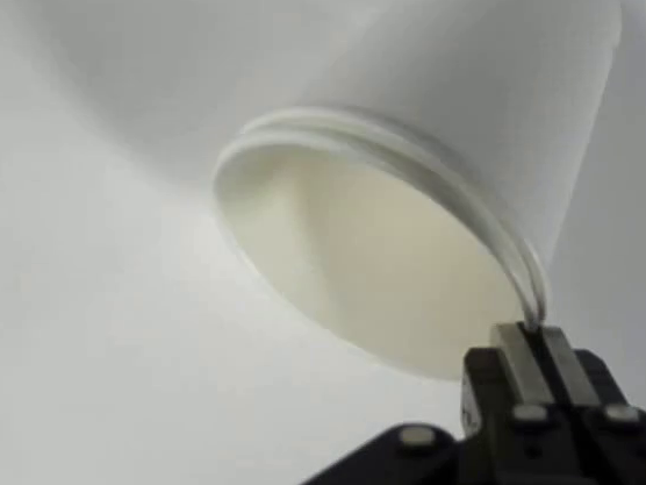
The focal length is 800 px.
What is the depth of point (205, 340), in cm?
23.2
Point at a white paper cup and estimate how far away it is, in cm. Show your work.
Location: (433, 94)
Endpoints: (358, 39), (550, 257)
Size in the image = √((550 − 358)² + (257 − 39)²) = 290 px
Real size ≈ 6.3 cm
Distance = focal length × real size ÷ size in the image = 800 × 6.3 ÷ 290 = 17.4 cm
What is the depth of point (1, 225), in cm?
20.8
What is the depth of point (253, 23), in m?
0.23
